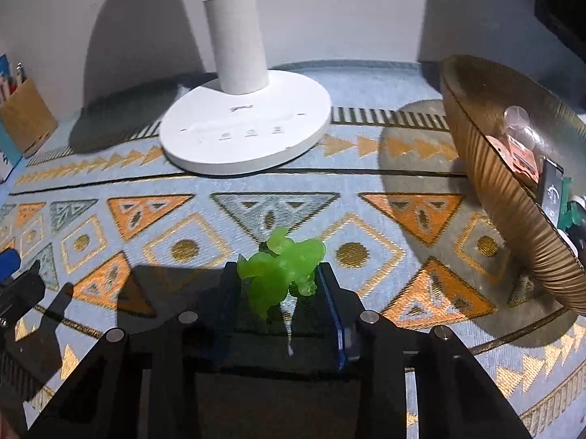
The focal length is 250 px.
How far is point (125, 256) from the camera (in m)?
0.14
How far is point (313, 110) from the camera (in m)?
0.19
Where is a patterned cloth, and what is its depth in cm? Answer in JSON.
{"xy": [117, 226], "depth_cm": 16.0}
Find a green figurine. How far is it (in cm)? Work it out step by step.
Pixel: (293, 261)
Opposite edges: (251, 283), (324, 246)
Span in pixels = √((324 - 251)² + (283 - 246)²) = 82 px
Real span ≈ 3.9 cm
Depth = focal length × real span / span in pixels = 250 × 3.9 / 82 = 11.9 cm
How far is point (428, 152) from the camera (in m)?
0.17
